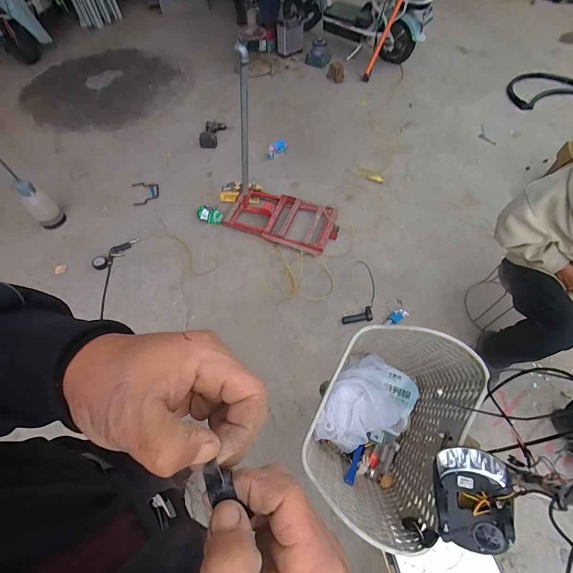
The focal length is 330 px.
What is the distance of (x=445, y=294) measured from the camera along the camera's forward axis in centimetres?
154.7

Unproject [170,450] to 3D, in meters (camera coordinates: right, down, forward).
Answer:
(-0.054, 0.076, 0.151)

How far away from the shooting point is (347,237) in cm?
171.8

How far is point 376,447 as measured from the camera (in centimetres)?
75.8

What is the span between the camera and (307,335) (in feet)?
4.899

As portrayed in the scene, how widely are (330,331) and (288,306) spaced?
24.2 cm

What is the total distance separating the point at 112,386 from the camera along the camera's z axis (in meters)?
0.168

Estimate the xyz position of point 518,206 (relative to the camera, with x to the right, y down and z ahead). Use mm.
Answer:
(777, -267, 1093)

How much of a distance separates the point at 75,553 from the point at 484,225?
202.8cm

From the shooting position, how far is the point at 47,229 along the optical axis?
166.0cm

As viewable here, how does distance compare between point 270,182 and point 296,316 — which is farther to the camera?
point 270,182

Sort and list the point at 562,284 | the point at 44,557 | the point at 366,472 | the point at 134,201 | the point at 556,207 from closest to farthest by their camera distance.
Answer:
1. the point at 44,557
2. the point at 366,472
3. the point at 556,207
4. the point at 562,284
5. the point at 134,201

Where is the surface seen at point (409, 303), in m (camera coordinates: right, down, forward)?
(0.572, 0.079, 1.519)

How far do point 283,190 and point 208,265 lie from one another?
0.718 m

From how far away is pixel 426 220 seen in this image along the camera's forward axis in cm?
181.1

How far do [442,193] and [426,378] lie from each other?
5.016 feet

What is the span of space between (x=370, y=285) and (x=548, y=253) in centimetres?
68.6

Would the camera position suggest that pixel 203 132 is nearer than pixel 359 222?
No

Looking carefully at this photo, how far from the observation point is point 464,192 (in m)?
1.928

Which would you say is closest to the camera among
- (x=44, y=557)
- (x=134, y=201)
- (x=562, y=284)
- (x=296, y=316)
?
(x=44, y=557)

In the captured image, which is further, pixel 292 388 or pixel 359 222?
pixel 359 222

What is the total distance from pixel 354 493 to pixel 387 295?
1.054 meters

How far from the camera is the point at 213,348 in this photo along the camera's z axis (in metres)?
0.188
